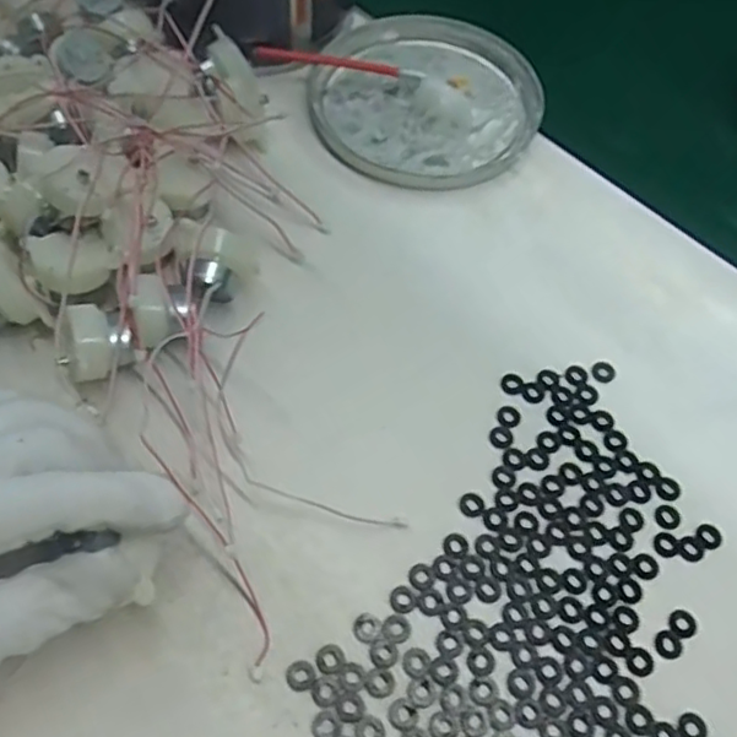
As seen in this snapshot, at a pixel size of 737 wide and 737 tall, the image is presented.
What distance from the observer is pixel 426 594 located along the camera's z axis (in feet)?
0.924

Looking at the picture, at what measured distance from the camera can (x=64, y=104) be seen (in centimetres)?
34.8

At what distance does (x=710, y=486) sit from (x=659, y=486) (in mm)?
22

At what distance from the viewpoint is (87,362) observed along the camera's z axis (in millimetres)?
306

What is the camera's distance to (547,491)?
30.8 cm

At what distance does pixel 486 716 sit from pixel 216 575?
113 millimetres

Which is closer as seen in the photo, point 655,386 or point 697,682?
point 697,682

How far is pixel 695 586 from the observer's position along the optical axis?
29.0 centimetres

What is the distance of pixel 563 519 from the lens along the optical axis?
0.302 meters

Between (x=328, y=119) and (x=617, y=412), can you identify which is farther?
(x=328, y=119)

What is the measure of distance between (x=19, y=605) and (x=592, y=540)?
0.702 ft

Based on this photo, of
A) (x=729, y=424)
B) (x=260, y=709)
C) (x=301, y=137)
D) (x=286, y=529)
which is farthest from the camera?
(x=301, y=137)

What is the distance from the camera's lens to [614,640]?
277 millimetres

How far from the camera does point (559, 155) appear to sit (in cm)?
41.1

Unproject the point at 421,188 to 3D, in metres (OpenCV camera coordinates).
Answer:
(0.028, -0.095, 0.390)

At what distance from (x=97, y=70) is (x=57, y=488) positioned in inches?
9.49

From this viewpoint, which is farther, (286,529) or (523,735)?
(286,529)

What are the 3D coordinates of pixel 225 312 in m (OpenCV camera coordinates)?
(-0.067, -0.026, 0.341)

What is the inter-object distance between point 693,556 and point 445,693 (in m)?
0.118

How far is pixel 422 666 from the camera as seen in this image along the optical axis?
267 mm

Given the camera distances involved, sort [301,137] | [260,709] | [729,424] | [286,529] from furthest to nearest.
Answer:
[301,137] > [729,424] > [286,529] > [260,709]

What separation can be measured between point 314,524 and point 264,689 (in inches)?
2.57

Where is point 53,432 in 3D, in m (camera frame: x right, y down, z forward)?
(-0.112, 0.023, 0.260)
